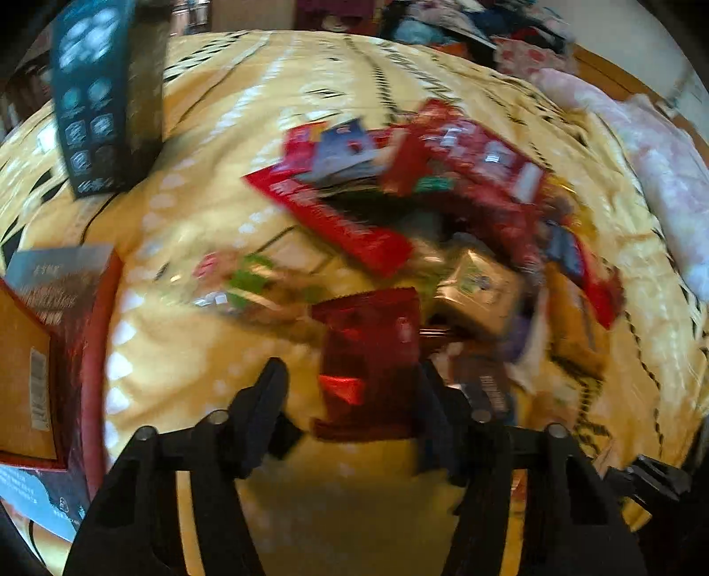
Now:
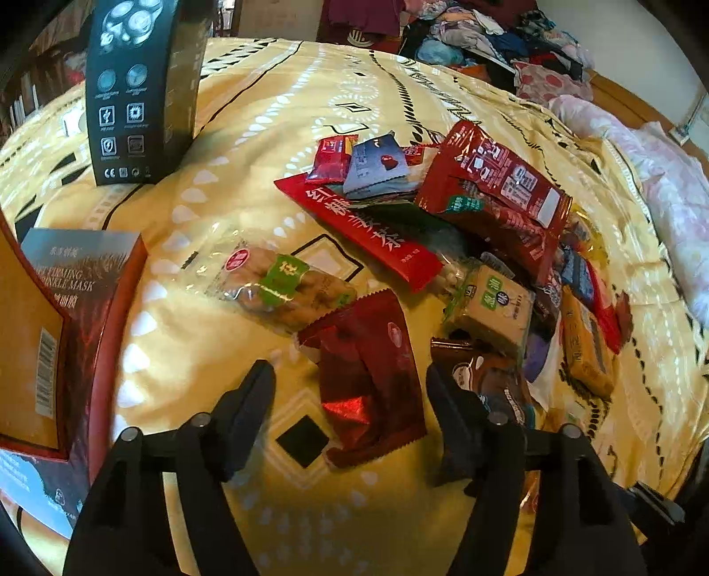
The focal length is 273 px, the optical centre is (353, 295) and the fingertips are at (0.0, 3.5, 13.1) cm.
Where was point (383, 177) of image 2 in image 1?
[350, 162]
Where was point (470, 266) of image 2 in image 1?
[446, 248]
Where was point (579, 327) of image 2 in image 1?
[567, 305]
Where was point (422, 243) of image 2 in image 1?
[393, 227]
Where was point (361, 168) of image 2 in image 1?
[327, 155]
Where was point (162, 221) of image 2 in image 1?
[134, 230]
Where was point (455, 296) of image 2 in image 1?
[430, 281]
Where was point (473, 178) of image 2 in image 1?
[443, 157]
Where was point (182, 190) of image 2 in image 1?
[151, 196]
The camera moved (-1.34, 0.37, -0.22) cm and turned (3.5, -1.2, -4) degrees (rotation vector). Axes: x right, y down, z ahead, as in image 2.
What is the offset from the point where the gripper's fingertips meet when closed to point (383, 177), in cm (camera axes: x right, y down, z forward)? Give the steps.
In image 1: (350, 162)
Lens distortion: too large to triangulate
Estimated depth ~ 17.5 cm
Right of the camera ~ 2.1 cm
Down from the camera ~ -8.1 cm
From the fingertips = (right, down, depth) - fingertips = (2.1, -8.1, 17.5) - (0.0, 3.5, 13.1) = (2.1, -11.6, 4.4) cm
Is that point where the fingertips would close? no
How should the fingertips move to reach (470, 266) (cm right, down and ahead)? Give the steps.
In image 1: (446, 248)
Lens distortion: too large to triangulate
Estimated depth ~ 16.4 cm
Right of the camera ~ 7.6 cm
Down from the camera ~ -1.9 cm
From the fingertips = (right, down, depth) - fingertips = (7.6, -1.9, 16.4) - (0.0, 3.5, 13.1) = (7.6, -5.4, 3.3) cm
Is that point where the fingertips would close? no
